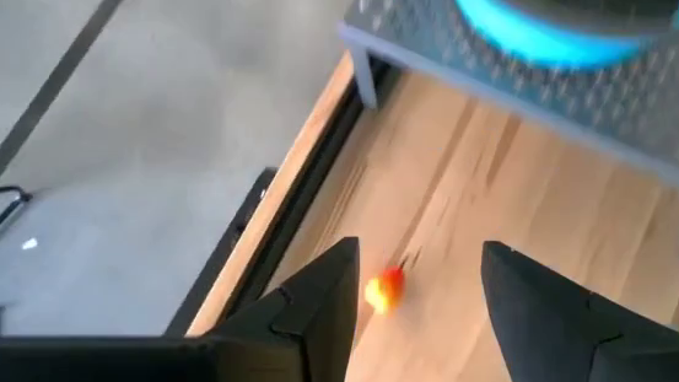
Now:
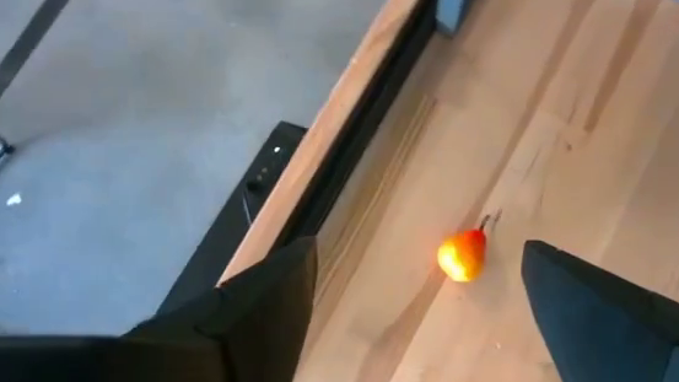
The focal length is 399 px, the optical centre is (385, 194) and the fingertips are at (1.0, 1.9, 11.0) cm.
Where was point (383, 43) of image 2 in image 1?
[321, 122]
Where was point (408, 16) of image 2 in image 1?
[337, 103]
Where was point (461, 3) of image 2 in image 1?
[373, 94]
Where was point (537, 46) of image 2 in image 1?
[445, 118]
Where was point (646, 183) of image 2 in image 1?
[536, 224]
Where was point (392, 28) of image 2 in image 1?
[327, 111]
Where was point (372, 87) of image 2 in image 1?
[313, 156]
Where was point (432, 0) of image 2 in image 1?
[355, 91]
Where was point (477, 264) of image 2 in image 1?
[396, 298]
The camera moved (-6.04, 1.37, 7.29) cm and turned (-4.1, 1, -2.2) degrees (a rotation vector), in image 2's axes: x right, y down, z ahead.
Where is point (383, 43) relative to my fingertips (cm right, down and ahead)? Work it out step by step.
Same point in image 1: (321, 122)
Lens distortion: small
Without the rotation = (321, 122) rotated by (4.1, -1, 2.2) degrees = (316, 89)
Parallax in x = 316 - 383 = -67 px
Pixels from centre = 316 - 385 = -69 px
Depth = (focal length * move right - pixels from centre * move ahead) / parallax = (399 * (-6.04) - (-69) * 7.29) / (-67) = (-2409.96 - (-503.01)) / (-67) = -1906.95 / (-67) = 28.5 cm
Right of the camera = (x - centre x) * depth / focal length = (383 - 385) * 28.5 / 399 = -0.1 cm
Down from the camera = (y - centre y) * depth / focal length = (43 - 194) * 28.5 / 399 = -10.8 cm
Offset = (right, down, depth) - fingertips = (-0.1, -10.8, 28.5) - (1.0, 1.9, 11.0) = (-1.1, -12.7, 17.5) cm
Is that point where the fingertips would close? no
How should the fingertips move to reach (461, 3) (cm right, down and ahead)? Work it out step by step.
Same point in image 1: (373, 94)
Lens distortion: small
Without the rotation = (373, 94) rotated by (4.1, -1, 2.2) degrees = (370, 62)
Parallax in x = 370 - 461 = -91 px
Pixels from centre = 370 - 385 = -15 px
Depth = (focal length * move right - pixels from centre * move ahead) / parallax = (399 * (-6.04) - (-15) * 7.29) / (-91) = (-2409.96 - (-109.35)) / (-91) = -2300.61 / (-91) = 25.3 cm
Right of the camera: about 4.8 cm
Down from the camera: about -12.3 cm
Offset = (right, down, depth) - fingertips = (4.8, -12.3, 25.3) - (1.0, 1.9, 11.0) = (3.8, -14.2, 14.3) cm
Is that point where the fingertips would close? no
